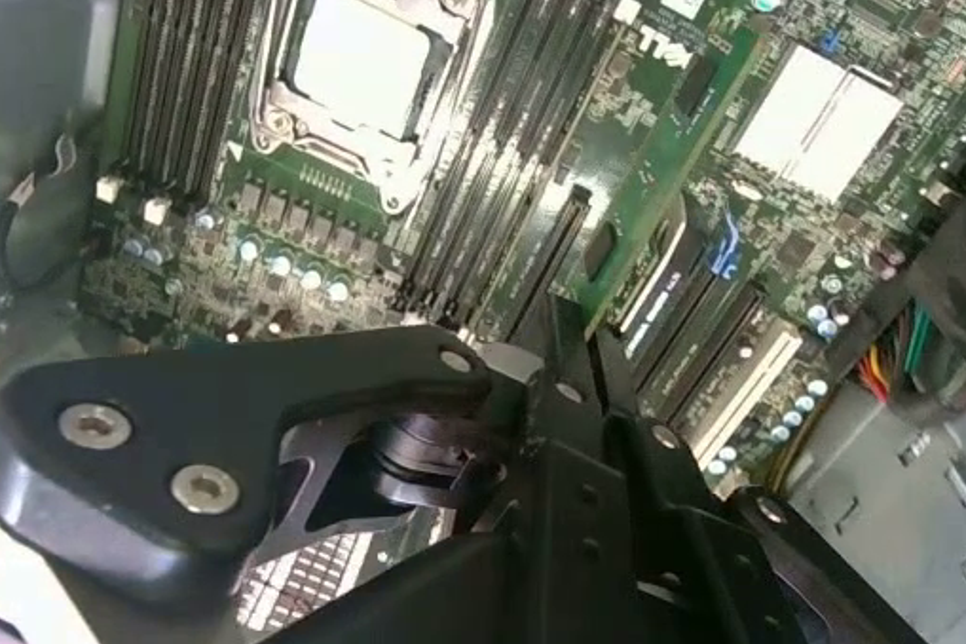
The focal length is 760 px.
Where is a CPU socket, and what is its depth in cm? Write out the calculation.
Location: (376, 31)
Opposite edges: (261, 52), (465, 86)
Apparent size = sqrt((465 - 261)^2 + (86 - 52)^2) = 207 px
Physical size ≈ 7.7 cm
Depth = focal length * physical size / apparent size = 760 * 7.7 / 207 = 28.3 cm
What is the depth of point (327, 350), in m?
0.10
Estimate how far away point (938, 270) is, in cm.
25.8
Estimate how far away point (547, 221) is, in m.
0.30
